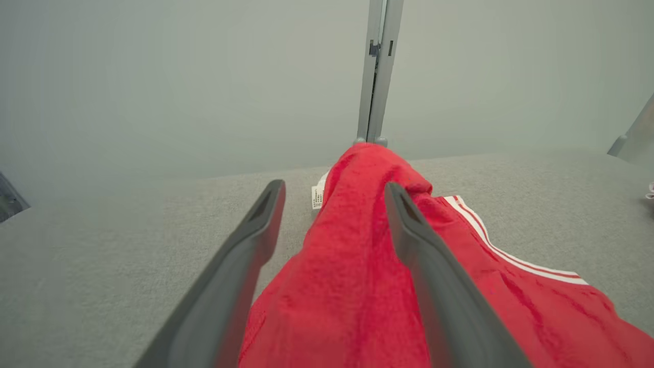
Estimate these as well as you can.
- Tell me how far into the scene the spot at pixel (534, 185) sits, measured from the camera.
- approximately 37.1 centimetres
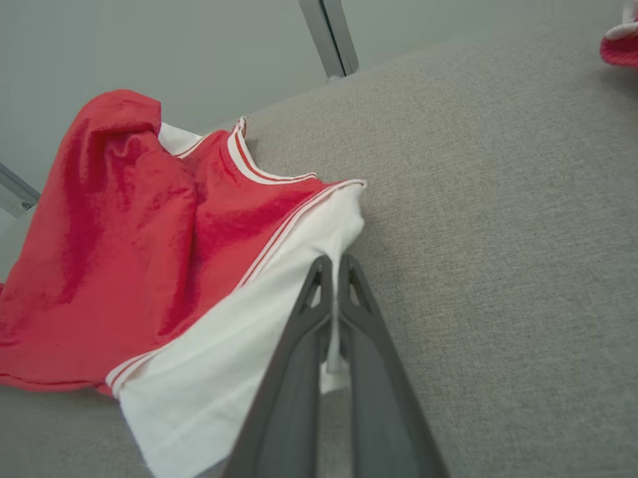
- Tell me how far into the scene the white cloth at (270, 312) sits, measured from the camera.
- approximately 12.8 centimetres
